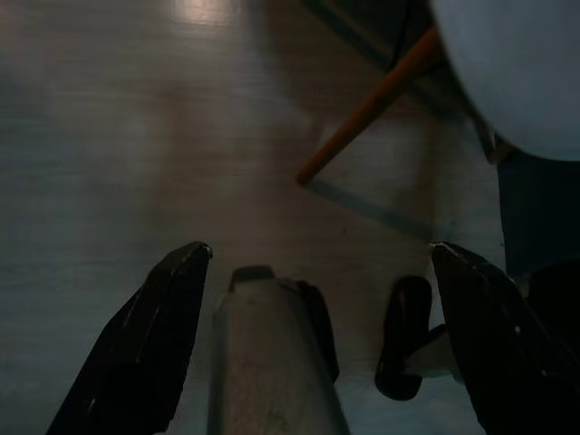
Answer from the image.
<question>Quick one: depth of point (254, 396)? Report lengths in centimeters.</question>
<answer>14.6 cm</answer>
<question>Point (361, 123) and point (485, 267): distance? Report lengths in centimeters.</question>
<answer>40.0 cm</answer>
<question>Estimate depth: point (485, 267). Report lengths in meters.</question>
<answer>0.087 m</answer>
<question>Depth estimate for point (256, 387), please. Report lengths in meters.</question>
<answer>0.150 m</answer>
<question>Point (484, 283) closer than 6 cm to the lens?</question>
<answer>No</answer>
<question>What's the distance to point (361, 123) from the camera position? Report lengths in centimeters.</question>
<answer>46.3 cm</answer>
